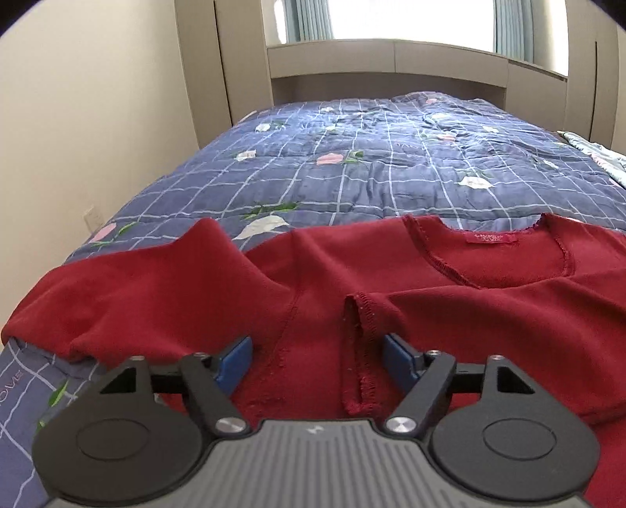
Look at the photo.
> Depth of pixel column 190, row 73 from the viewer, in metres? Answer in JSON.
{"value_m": 1.342}
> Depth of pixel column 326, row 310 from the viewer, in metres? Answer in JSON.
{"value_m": 0.167}
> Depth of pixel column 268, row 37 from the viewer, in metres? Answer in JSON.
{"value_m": 1.236}
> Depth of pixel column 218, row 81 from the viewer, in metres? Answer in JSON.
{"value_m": 1.378}
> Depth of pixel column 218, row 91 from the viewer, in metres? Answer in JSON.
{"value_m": 1.421}
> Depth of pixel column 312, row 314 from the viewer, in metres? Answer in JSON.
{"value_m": 0.166}
